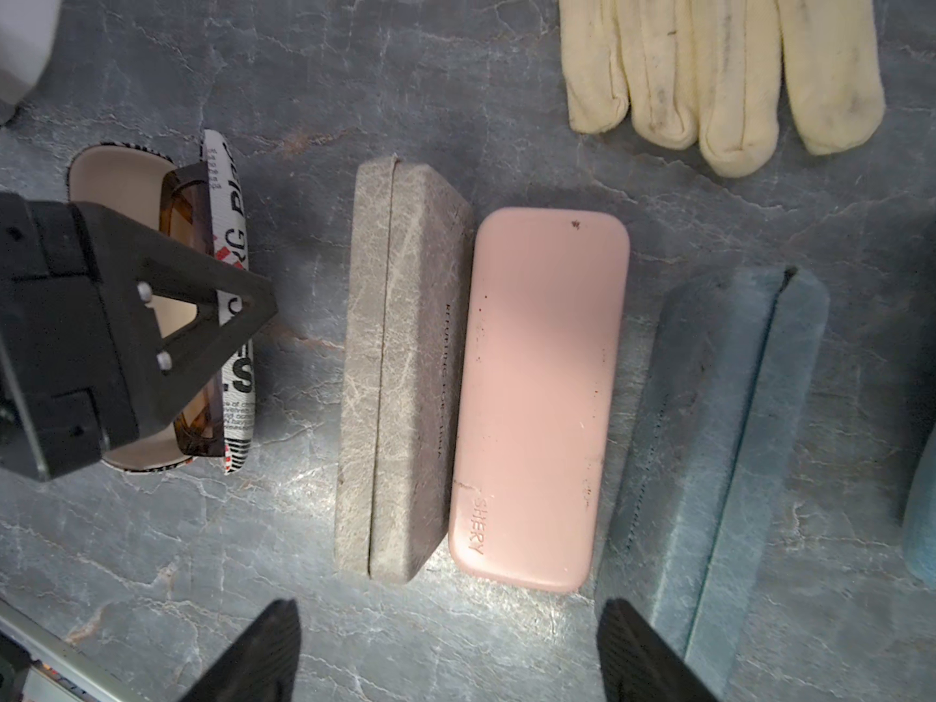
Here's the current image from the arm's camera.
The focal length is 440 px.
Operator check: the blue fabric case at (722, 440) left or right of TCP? right
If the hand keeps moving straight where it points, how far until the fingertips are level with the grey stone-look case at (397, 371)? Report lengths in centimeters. 9.4 cm
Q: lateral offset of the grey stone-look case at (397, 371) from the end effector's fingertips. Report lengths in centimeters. left 1.9 cm
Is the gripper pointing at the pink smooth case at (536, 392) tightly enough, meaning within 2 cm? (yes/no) no
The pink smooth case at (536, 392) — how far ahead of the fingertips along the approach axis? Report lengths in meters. 0.114 m
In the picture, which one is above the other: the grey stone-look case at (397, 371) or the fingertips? the grey stone-look case at (397, 371)
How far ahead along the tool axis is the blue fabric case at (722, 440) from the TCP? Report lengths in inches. 2.7 in
